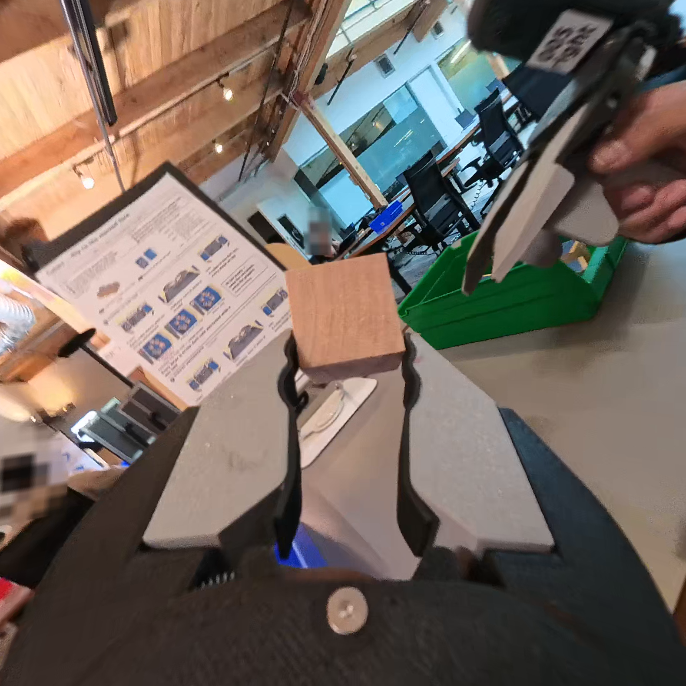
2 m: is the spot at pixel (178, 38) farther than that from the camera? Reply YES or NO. YES
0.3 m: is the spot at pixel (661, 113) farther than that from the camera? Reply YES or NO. NO
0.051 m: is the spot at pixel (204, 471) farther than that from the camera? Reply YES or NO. YES
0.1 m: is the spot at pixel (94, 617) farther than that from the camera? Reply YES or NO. NO
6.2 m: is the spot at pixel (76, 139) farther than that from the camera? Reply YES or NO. NO
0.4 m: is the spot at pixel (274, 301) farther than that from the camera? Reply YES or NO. YES
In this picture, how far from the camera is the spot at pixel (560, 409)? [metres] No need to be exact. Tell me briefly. The camera is separated from the spot at pixel (560, 409) by 0.34 m.
